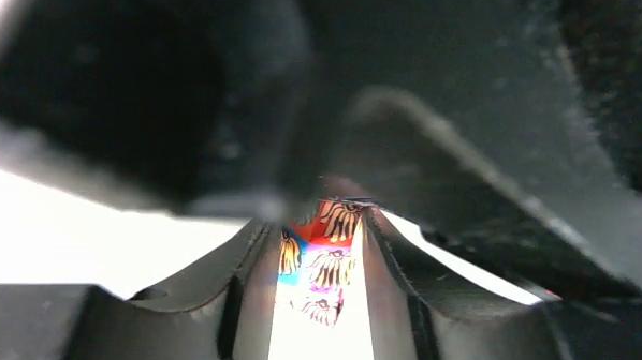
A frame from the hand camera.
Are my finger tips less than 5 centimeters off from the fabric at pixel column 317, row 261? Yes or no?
Yes.
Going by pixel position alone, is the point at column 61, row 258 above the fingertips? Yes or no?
No.
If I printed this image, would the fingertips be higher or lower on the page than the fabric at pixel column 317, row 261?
Higher.
